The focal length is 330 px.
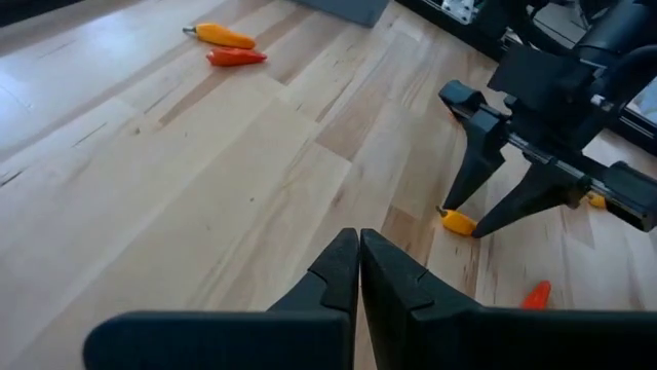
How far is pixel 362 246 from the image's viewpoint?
0.299 feet

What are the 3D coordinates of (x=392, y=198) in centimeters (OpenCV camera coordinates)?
(5.2, 0.9, 28.1)

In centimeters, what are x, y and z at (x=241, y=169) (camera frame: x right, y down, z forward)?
(-6.5, -1.4, 24.5)

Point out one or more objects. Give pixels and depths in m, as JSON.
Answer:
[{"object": "pepper", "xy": [457, 221], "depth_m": 0.277}]

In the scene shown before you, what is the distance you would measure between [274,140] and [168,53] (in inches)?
4.84

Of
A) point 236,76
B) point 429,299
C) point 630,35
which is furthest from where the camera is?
point 236,76

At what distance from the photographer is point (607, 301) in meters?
0.302

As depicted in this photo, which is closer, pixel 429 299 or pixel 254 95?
pixel 429 299

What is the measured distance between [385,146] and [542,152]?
12.8cm

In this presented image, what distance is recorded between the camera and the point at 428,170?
319mm

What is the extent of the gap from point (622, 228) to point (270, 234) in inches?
16.15

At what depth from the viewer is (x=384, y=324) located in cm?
7.4

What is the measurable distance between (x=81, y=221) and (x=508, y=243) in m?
0.326

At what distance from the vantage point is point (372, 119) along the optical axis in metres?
0.334

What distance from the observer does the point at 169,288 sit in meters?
0.184

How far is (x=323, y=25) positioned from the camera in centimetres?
40.6

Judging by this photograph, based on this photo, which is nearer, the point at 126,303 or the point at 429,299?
the point at 429,299

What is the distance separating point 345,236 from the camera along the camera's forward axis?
0.317 feet
